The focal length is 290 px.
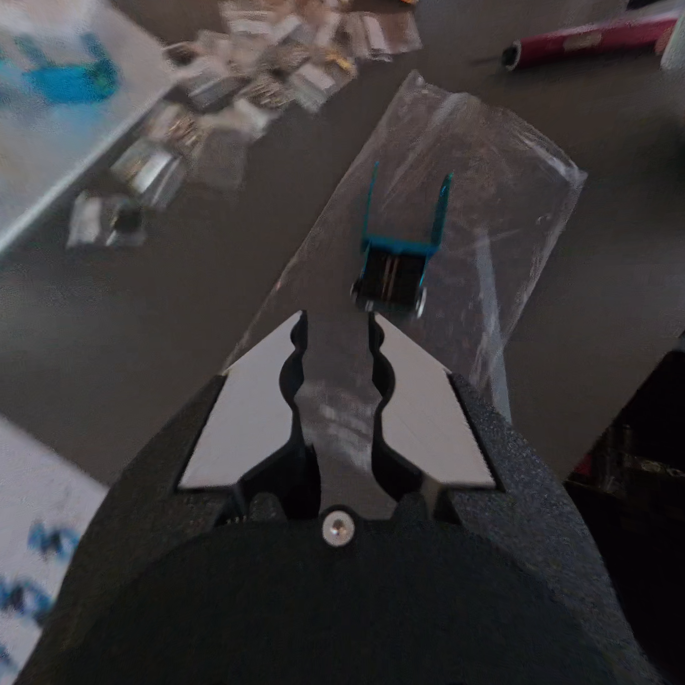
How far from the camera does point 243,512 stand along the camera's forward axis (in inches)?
2.59

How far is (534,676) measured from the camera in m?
0.037

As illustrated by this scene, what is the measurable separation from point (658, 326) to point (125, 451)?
1.343 ft

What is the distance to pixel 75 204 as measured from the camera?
0.764 feet

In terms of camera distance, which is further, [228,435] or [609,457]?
[609,457]

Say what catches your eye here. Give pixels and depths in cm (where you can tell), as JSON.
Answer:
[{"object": "clear plastic bag", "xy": [482, 155]}, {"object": "blue U-shaped metal bracket", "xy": [400, 245], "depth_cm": 20.2}]

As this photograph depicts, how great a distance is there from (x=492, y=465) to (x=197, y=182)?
28.0cm

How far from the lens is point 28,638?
0.613 feet

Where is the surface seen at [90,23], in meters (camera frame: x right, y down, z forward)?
(-0.218, -0.276, 0.249)

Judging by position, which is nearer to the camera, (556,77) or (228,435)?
(228,435)

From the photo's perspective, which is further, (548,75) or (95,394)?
(548,75)

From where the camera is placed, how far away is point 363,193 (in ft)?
0.771

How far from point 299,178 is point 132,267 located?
15.1 centimetres

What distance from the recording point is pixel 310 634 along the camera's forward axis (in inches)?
1.58

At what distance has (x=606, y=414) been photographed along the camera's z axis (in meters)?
0.211

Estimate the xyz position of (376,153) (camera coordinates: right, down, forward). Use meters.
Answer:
(0.029, -0.158, 0.240)

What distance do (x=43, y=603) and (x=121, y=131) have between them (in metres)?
0.354

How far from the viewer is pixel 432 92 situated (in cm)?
24.7
